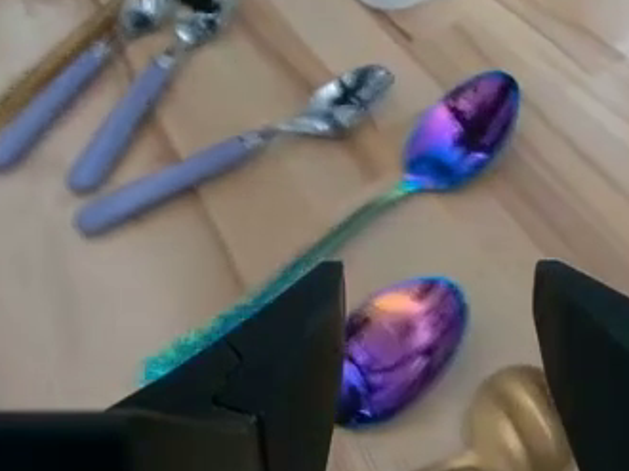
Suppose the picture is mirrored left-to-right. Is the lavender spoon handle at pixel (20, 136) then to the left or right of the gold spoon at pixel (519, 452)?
right
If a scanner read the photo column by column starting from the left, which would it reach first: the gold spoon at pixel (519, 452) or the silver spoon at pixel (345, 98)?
the silver spoon
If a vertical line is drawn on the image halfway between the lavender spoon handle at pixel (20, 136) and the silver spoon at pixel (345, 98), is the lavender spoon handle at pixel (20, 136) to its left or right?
left
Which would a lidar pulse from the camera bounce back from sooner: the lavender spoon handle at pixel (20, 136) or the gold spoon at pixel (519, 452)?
the gold spoon
